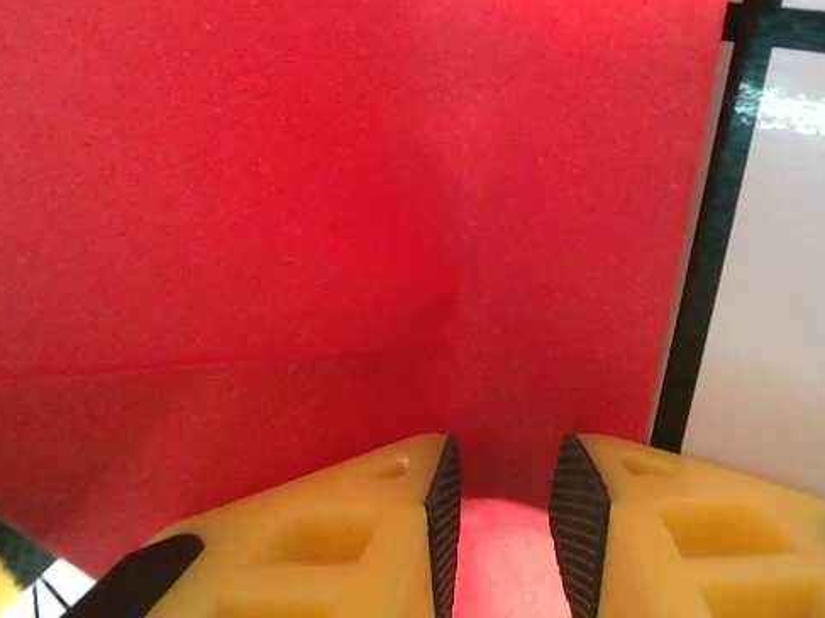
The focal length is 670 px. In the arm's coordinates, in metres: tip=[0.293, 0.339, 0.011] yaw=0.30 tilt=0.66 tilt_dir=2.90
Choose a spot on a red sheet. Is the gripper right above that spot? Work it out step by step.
Red sheet: pixel (337, 88)
Going straight down, the gripper lands at: (529, 457)
Offset right in the picture ≈ -0.023 m
Offset up in the picture ≈ 0.052 m
Picture right, in the arm's axes = (cos(yaw), sin(yaw)) = (cos(0.30), sin(0.30)) = (0.955, 0.296)
Picture up, in the arm's axes = (-sin(yaw), cos(yaw)) = (-0.296, 0.955)
Move = offset right × picture right + offset up × picture up = -0.023 × (0.955, 0.296) + 0.052 × (-0.296, 0.955) = (-0.037, 0.043) m
Goal = tip + move = (0.293, 0.339) + (-0.037, 0.043) = (0.256, 0.382) m
Distance to move = √((-0.037)² + 0.043²) = 0.057 m
Lined up (within 0.02 m)? 0.057 ≥ 0.02, so no
